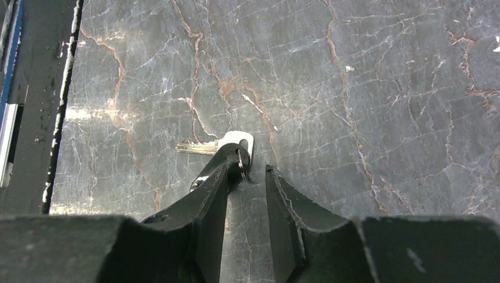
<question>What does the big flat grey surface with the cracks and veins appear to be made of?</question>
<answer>It appears to be made of marble or a similar veined stone.</answer>
<question>What is the remaining forward travel for the fingers to reach the key at <215, 145> in m? Answer in JSON.</question>
<answer>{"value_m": 0.021}</answer>
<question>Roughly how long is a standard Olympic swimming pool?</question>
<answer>A standard Olympic swimming pool is 50 metres long.</answer>
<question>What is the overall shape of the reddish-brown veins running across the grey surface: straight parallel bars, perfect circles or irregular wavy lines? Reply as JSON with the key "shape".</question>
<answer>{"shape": "irregular wavy lines"}</answer>
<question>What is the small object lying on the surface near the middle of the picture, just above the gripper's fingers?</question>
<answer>A key</answer>
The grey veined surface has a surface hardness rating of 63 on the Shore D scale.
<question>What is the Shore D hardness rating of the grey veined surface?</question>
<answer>63 Shore D</answer>
<question>does the gripper's pointing line pass within 0.032 m of the key at <215, 145>
Answer in JSON.</question>
<answer>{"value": true}</answer>
